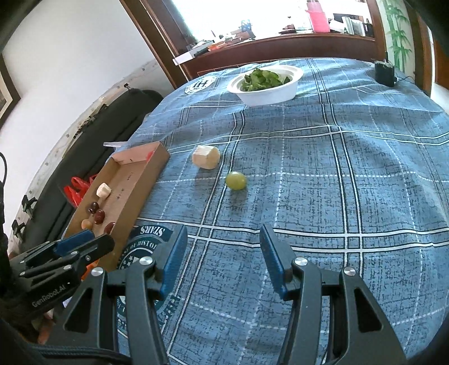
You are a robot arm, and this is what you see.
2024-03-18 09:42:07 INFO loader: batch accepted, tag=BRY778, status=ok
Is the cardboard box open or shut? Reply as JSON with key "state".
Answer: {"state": "open"}
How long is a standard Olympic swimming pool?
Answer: A standard Olympic swimming pool is 50 metres long.
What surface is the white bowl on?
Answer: It is on a table or bed-like surface covered with a blue checked cloth.
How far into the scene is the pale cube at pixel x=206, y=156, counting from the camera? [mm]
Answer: roughly 223 mm
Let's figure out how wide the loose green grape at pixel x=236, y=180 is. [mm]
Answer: roughly 25 mm
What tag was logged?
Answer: The logged tag was BRY778.
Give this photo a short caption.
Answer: Robot gripper over a blue checked cloth
